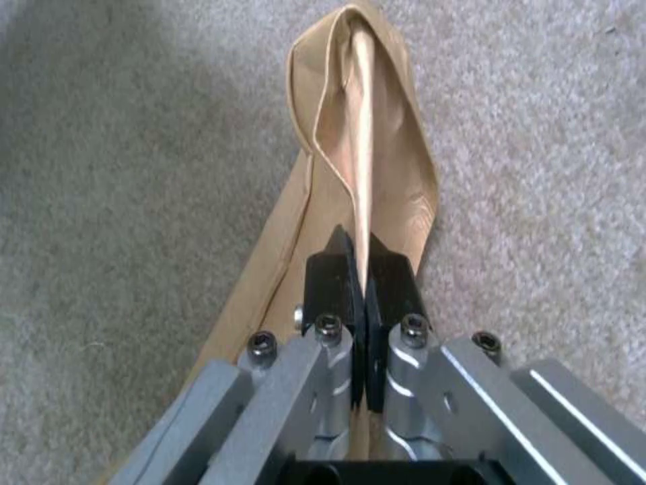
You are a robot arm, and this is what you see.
Prompt: What depth would a depth sensor at the camera report for the spot at pixel (626, 214)?
A: 6.9cm
B: 3.2cm
C: 15.0cm
Response: C

Prompt: What depth would a depth sensor at the camera report for the spot at pixel (401, 380)?
A: 6.2cm
B: 9.2cm
Response: B

Prompt: What depth would a depth sensor at the camera report for the spot at pixel (594, 165)?
A: 9.3cm
B: 3.2cm
C: 5.4cm
D: 15.9cm
Response: D

Prompt: What depth would a depth sensor at the camera report for the spot at pixel (36, 38)?
A: 74.1cm
B: 26.6cm
C: 44.4cm
D: 123.9cm
Response: B

Prompt: What depth would a depth sensor at the camera report for the spot at pixel (593, 417)?
A: 13.8cm
B: 6.5cm
Response: B

Prompt: What depth would a depth sensor at the camera report for the spot at pixel (570, 56)?
A: 17.5cm
B: 33.5cm
Response: A

